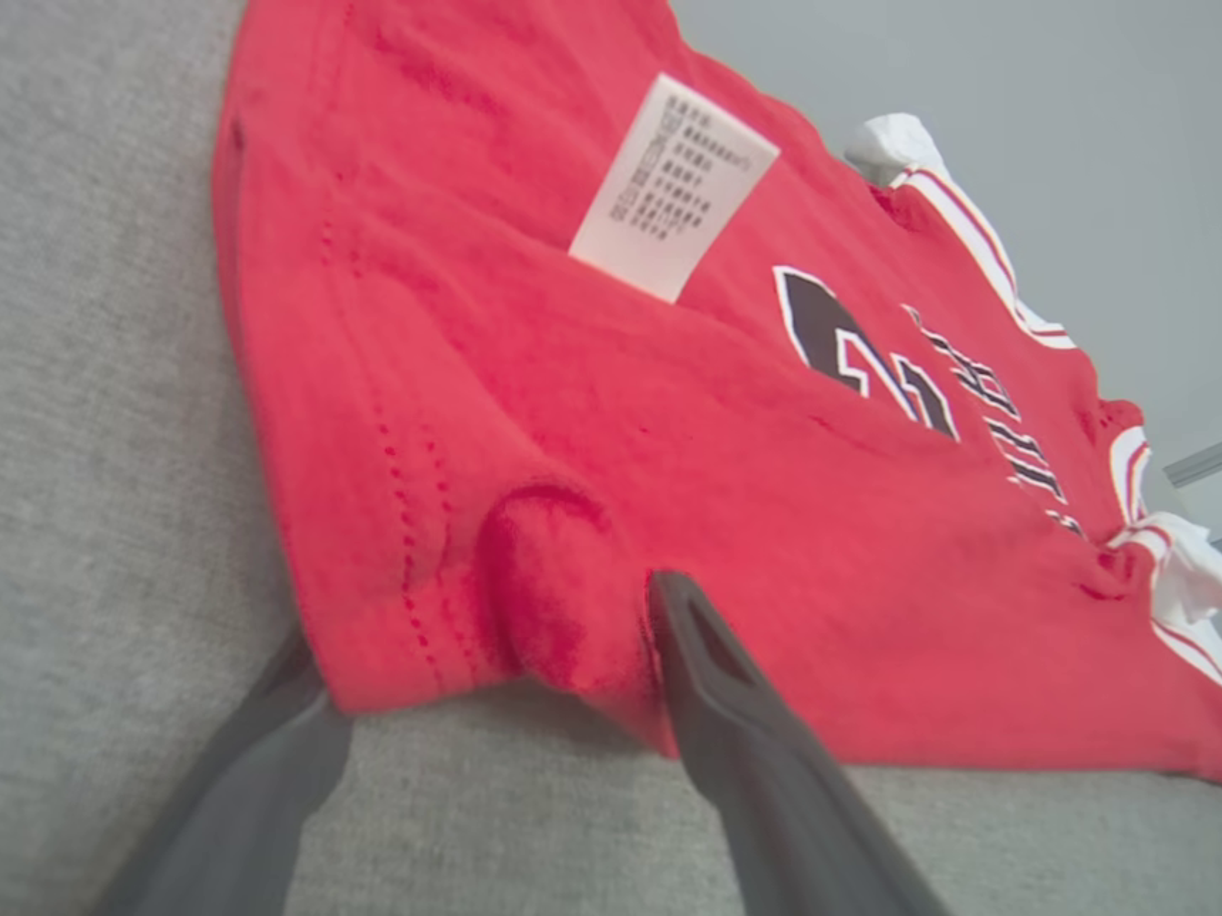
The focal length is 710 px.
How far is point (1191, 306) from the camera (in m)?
0.741
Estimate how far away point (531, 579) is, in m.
0.086
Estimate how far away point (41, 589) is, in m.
0.076
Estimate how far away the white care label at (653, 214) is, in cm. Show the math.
Real span ≈ 3.0 cm
Edges: (615, 275), (721, 110)
Span in pixels = √((721 − 615)² + (275 − 110)²) = 196 px
Depth = focal length × real span / span in pixels = 710 × 3.0 / 196 = 10.9 cm
